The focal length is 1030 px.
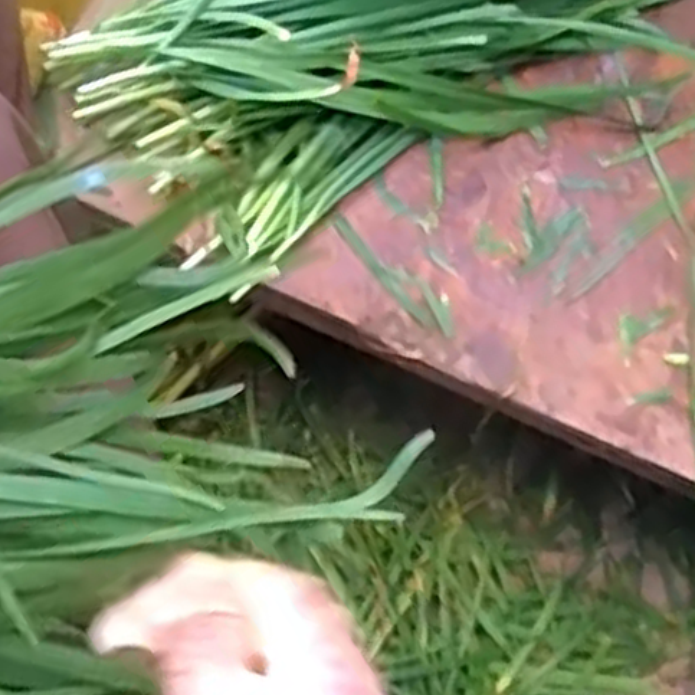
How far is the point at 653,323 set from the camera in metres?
0.537

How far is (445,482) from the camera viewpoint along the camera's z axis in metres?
0.753

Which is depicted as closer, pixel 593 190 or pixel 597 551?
pixel 593 190

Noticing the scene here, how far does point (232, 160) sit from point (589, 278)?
0.647ft

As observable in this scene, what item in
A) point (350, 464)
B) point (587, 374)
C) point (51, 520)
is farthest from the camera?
point (350, 464)

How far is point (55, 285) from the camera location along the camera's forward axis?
311mm

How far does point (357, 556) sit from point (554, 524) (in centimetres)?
16.2

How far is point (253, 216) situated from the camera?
531 millimetres

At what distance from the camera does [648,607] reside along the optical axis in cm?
75.6

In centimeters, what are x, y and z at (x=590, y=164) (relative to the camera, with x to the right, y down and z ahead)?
(13.3, -10.0, 56.8)

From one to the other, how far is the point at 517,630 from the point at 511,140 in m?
0.351

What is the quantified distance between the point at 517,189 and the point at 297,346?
27.8cm

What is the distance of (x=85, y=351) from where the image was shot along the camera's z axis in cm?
30.6

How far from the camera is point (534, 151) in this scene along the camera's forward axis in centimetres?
56.8

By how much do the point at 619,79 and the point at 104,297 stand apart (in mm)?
373

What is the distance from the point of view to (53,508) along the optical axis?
0.981 ft

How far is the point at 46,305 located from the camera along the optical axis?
0.310m

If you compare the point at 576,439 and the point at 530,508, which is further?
the point at 530,508

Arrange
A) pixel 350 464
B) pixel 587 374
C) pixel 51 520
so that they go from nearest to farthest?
pixel 51 520, pixel 587 374, pixel 350 464

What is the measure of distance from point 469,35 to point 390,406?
0.303 meters

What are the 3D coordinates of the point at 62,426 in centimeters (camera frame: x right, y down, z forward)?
(-9.0, 2.5, 32.3)

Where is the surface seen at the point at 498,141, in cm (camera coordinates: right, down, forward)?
(8.3, -11.4, 57.0)

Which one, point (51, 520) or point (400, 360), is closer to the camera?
point (51, 520)
